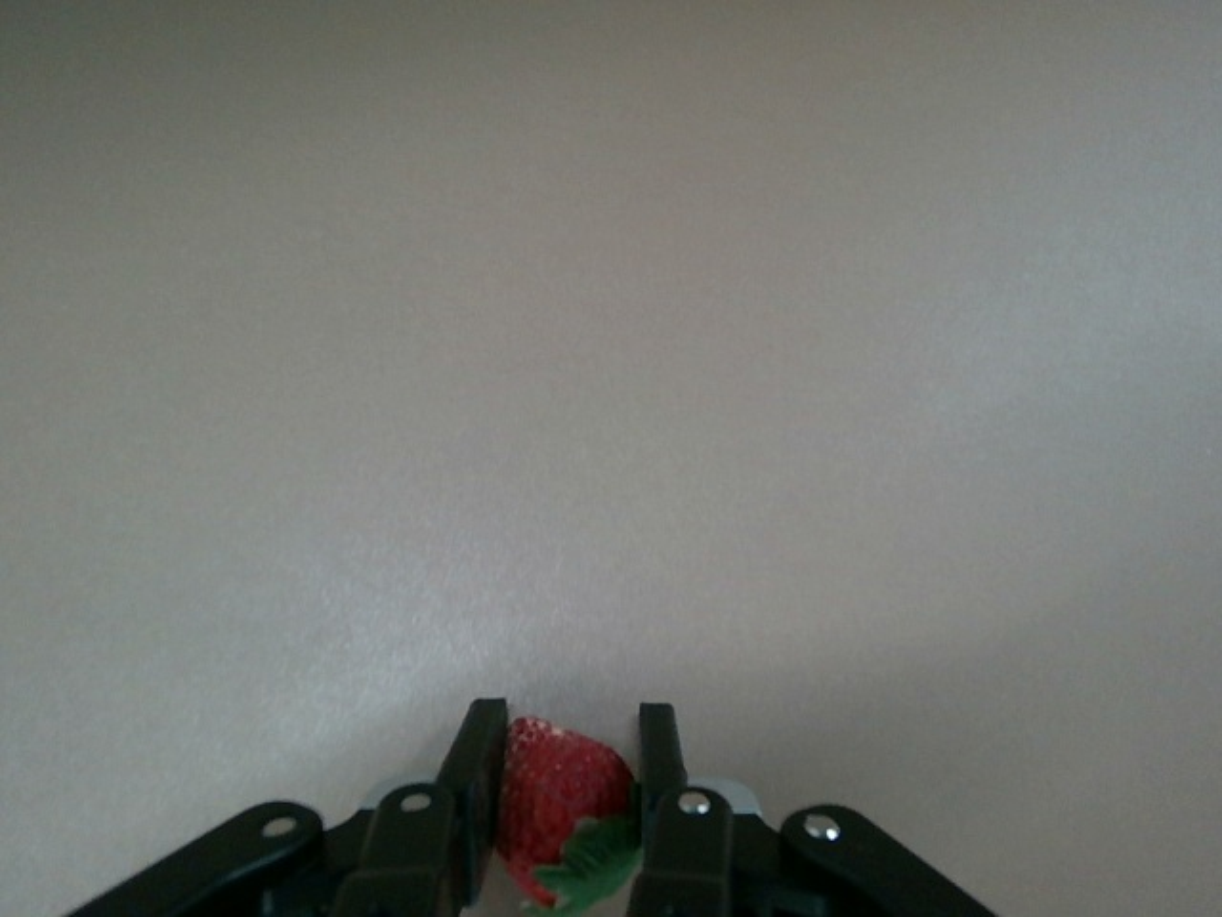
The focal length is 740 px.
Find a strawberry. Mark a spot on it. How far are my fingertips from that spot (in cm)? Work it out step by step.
Where the fingertips would meet: at (570, 746), depth ≈ 16.4 cm
Strawberry: at (562, 782), depth ≈ 13.6 cm
Forward = object depth - fingertip depth = 13.6 - 16.4 = -2.8 cm
Right of the fingertips ≈ 0.0 cm
Down from the fingertips ≈ -0.4 cm
Total distance = sqrt(forward^2 + right^2 + down^2) = sqrt((-2.8)^2 + 0.0^2 + (-0.4)^2) = 2.8 cm
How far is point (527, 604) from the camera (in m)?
0.17
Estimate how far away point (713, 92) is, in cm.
23.0
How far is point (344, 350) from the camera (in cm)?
18.5
